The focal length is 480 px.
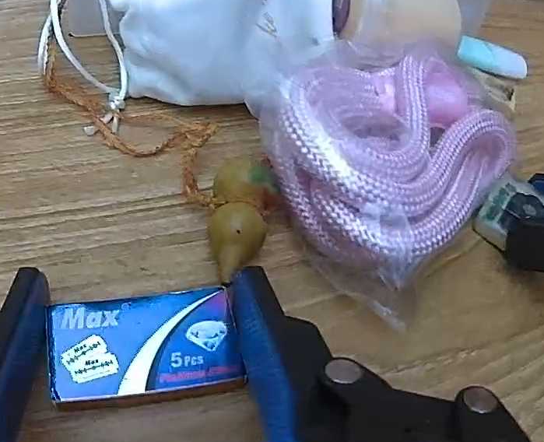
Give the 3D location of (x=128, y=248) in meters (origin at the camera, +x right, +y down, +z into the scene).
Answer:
(-0.042, 0.008, 0.137)

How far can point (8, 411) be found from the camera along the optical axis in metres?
0.07

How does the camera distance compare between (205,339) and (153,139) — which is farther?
(153,139)

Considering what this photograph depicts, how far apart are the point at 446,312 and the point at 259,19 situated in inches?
4.78

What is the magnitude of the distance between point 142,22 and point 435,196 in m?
0.11

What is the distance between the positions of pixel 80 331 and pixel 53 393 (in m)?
0.02

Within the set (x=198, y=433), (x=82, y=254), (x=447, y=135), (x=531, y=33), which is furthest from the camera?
(x=531, y=33)

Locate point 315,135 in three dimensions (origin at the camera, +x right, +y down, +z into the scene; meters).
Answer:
(0.012, -0.023, 0.131)

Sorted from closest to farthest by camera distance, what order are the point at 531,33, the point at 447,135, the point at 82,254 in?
the point at 82,254
the point at 447,135
the point at 531,33

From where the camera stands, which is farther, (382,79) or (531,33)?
(531,33)

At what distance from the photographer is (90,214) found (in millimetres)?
141

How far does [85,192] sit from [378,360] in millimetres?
104

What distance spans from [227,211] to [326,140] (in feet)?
0.11

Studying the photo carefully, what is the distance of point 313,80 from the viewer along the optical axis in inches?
5.66

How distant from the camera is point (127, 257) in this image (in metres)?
0.13

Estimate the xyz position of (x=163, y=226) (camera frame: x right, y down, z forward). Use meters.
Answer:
(-0.033, 0.002, 0.145)

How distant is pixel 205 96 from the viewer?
0.553ft

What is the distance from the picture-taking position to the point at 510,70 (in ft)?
0.85

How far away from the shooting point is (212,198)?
153 millimetres

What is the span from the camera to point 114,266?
132 millimetres

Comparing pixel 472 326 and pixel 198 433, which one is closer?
pixel 198 433

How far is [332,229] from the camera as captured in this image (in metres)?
0.13

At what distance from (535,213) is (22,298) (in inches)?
6.75
